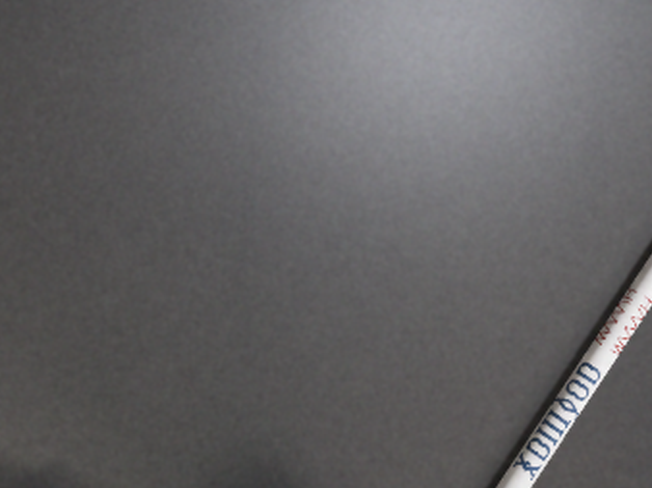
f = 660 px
Measured from the camera, the pen at pixel column 598, row 357 is 7.6 inches away.
The distance from the camera to the spot at pixel column 325, row 95 is 6.4 inches.
The direct distance between the pen at pixel column 598, row 357 and the spot at pixel column 604, row 184 works out to 2.0 inches.
As the crow flies, the spot at pixel column 463, row 309 to the spot at pixel column 325, row 95 is 2.8 inches.
The camera depth at the spot at pixel column 313, row 157 is 6.5 inches.
The distance separating the spot at pixel column 429, row 415 and the spot at pixel column 313, row 157 is roughly 3.2 inches.
Relative to the camera, the spot at pixel column 463, row 309 sits at a depth of 7.3 inches.
The depth of the spot at pixel column 203, row 234 is 6.3 inches.
